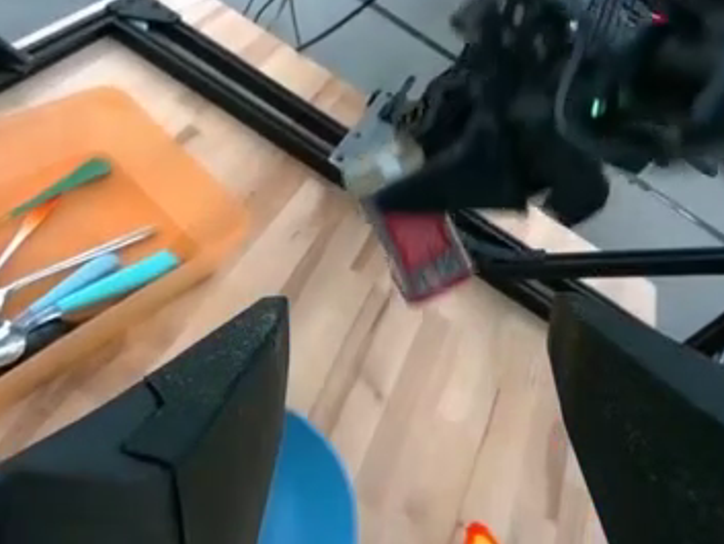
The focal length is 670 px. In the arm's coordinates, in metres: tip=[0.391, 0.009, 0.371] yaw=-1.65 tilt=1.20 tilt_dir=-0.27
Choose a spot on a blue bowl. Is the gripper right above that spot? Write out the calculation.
Blue bowl: pixel (308, 526)
Where the gripper would land: below the image
Gap right in the image ≈ 0.112 m
Gap up in the image ≈ 0.101 m
Image right, in the arm's axes = (cos(yaw), sin(yaw)) = (cos(-1.65), sin(-1.65)) = (-0.079, -0.997)
Image up, in the arm's axes = (-sin(yaw), cos(yaw)) = (0.997, -0.079)
Move = gap right · image right + gap up · image up = 0.112 · (-0.079, -0.997) + 0.101 · (0.997, -0.079) = (0.092, -0.120) m
Goal = tip + move = (0.391, 0.009) + (0.092, -0.120) = (0.483, -0.111) m
Distance to move = √(0.092² + (-0.120)²) = 0.151 m
Lined up (within 0.02 m)? 0.151 ≥ 0.02, so no
